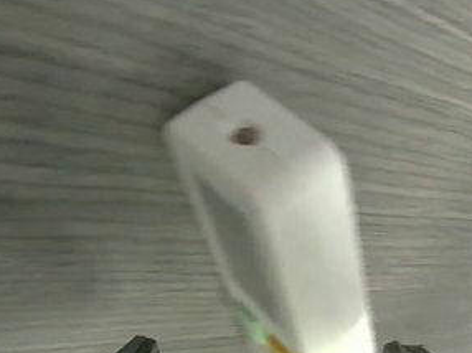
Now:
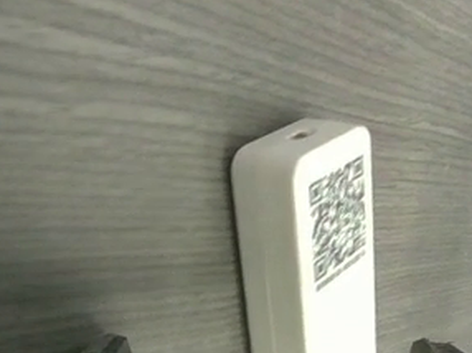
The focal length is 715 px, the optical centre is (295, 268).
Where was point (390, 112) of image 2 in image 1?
[400, 205]
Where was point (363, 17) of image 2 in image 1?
[388, 115]
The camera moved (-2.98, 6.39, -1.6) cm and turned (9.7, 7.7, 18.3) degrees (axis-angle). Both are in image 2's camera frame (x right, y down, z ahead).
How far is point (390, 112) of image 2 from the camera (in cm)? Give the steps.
In image 1: (400, 205)
Lens distortion: small
Without the rotation = (400, 205) rotated by (-9.7, -7.7, -18.3) degrees = (299, 310)
Shift in y = 310 - 112 = 198 px
Pixels from centre = 310 - 268 = 42 px
Depth = (focal length * move down - pixels from centre * move ahead) / shift = (715 * 6.39 - 42 * (-1.6)) / 198 = (4568.85 - (-67.2)) / 198 = 4636.05 / 198 = 23.4 cm
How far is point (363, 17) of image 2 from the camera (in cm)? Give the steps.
In image 1: (388, 115)
Lens distortion: small
Without the rotation = (388, 115) rotated by (-9.7, -7.7, -18.3) degrees = (259, 231)
Shift in y = 231 - 17 = 214 px
Pixels from centre = 231 - 268 = -37 px
Depth = (focal length * move down - pixels from centre * move ahead) / shift = (715 * 6.39 - (-37) * (-1.6)) / 214 = (4568.85 - 59.2) / 214 = 4509.65 / 214 = 21.1 cm
